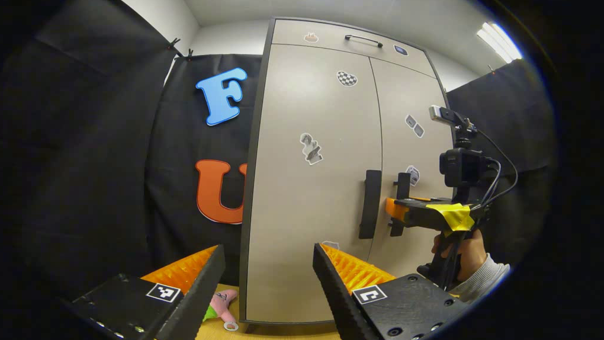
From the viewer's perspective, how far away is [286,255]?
0.315 meters

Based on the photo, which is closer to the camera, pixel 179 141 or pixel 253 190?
pixel 253 190

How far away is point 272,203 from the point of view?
0.315 m

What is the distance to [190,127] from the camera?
2.224ft

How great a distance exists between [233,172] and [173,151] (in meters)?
0.277

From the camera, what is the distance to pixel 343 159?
0.340m

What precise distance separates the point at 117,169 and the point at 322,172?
660mm

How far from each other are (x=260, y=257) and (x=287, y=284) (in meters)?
0.090

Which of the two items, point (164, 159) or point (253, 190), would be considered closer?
point (253, 190)

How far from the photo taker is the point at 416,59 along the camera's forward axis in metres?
0.401

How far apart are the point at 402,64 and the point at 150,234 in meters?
1.115

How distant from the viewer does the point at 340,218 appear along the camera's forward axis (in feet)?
1.093

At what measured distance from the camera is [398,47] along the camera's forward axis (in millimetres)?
395

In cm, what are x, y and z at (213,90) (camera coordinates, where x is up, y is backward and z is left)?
(41.5, -72.3, 39.2)

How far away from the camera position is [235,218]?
0.697 m

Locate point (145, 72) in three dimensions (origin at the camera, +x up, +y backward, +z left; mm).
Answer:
(456, -471, 616)

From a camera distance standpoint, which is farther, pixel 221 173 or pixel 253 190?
pixel 221 173

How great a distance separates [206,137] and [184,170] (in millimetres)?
182

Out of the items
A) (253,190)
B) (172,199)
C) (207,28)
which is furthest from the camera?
(207,28)

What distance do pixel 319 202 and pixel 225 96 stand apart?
0.703m

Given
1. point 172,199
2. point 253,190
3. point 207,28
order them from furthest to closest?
point 207,28
point 172,199
point 253,190

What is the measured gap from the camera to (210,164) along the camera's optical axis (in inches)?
27.11

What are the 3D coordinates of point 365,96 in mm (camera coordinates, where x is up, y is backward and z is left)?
(173, -357, -139)
